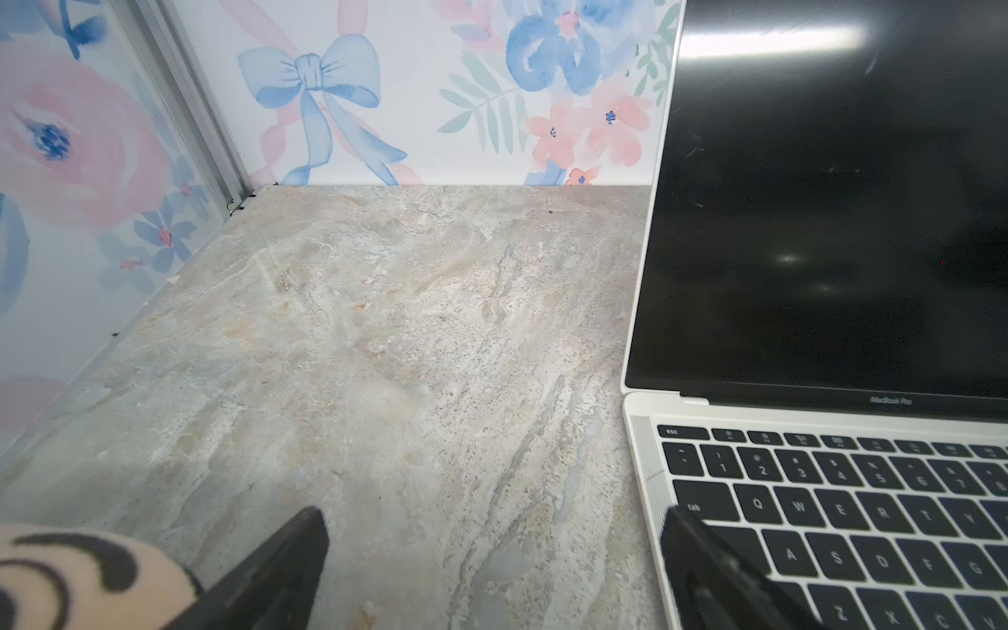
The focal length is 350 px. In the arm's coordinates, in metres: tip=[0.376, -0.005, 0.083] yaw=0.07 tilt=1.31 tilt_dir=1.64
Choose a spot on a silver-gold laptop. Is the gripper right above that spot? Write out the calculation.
Silver-gold laptop: pixel (817, 361)
Where the gripper would land: (497, 595)
Offset right in the picture: about 0.181 m
Offset up in the picture: about 0.097 m
Picture right, in the arm's axes = (cos(yaw), sin(yaw)) = (cos(0.07), sin(0.07)) = (0.998, 0.070)
Picture up, in the arm's axes = (-sin(yaw), cos(yaw)) = (-0.070, 0.998)
Move = offset right * picture right + offset up * picture up = 0.181 * (0.998, 0.070) + 0.097 * (-0.070, 0.998) = (0.174, 0.109) m
Target = tip + move = (0.376, -0.005) + (0.174, 0.109) = (0.550, 0.104) m
Distance to move = sqrt(0.174^2 + 0.109^2) = 0.205 m
Lined up (within 0.02 m)? 0.205 >= 0.02, so no
